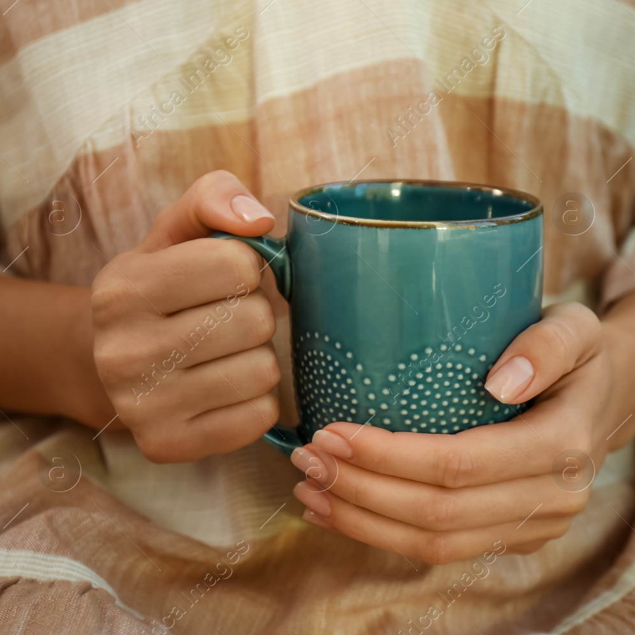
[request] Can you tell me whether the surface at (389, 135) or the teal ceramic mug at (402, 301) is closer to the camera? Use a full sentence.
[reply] The nearer to the camera, of the surface at (389, 135) and the teal ceramic mug at (402, 301), is the teal ceramic mug at (402, 301).
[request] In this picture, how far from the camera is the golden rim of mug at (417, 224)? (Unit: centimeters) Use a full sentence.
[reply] Relative to the camera, the golden rim of mug at (417, 224) sits at a depth of 30.7 cm.
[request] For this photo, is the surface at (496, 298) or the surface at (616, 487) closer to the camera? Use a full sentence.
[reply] In the comparison between the surface at (496, 298) and the surface at (616, 487), the closer to the camera is the surface at (496, 298).
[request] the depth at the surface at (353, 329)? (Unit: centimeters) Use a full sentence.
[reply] Along the camera's viewing axis, the surface at (353, 329) is 32.1 cm out.
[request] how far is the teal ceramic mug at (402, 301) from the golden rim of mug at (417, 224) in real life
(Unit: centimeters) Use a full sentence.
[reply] The distance of the golden rim of mug at (417, 224) from the teal ceramic mug at (402, 301) is about 2.5 cm.
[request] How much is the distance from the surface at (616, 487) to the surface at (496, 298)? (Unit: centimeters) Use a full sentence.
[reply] Taking depth into account, the surface at (616, 487) and the surface at (496, 298) are 15.4 cm apart.
